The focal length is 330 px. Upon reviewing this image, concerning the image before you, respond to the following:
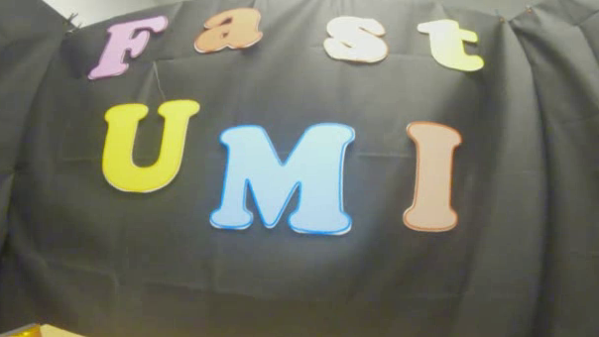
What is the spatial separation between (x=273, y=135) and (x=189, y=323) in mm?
618

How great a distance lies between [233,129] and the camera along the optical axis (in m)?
0.882

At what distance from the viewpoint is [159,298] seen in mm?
737

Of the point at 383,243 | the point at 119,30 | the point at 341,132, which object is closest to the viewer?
the point at 383,243

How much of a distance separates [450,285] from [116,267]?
926mm

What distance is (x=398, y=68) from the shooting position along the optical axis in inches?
35.80

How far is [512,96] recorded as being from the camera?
0.827 meters

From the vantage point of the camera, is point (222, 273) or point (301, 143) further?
point (301, 143)

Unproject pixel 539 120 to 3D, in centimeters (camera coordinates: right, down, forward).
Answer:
(72.9, -22.4, 78.3)

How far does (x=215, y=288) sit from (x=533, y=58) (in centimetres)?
129.9

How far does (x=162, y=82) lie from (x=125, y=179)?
378mm

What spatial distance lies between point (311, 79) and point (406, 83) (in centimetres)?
27.4

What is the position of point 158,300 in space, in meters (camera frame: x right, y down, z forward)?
(-0.391, 0.387, 0.735)

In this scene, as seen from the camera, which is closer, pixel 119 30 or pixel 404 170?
pixel 404 170

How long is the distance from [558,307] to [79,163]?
58.32 inches

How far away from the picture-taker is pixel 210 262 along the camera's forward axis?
76.6 centimetres

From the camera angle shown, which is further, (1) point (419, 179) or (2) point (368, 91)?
(2) point (368, 91)

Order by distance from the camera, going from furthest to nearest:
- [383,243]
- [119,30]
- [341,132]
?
[119,30]
[341,132]
[383,243]

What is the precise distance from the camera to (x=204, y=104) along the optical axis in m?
0.917

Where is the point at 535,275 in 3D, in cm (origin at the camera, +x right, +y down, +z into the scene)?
(65.4, 28.6, 65.7)

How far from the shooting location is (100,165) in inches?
34.33

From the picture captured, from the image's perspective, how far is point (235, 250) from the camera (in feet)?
2.533

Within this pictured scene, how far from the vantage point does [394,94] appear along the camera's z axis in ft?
2.886
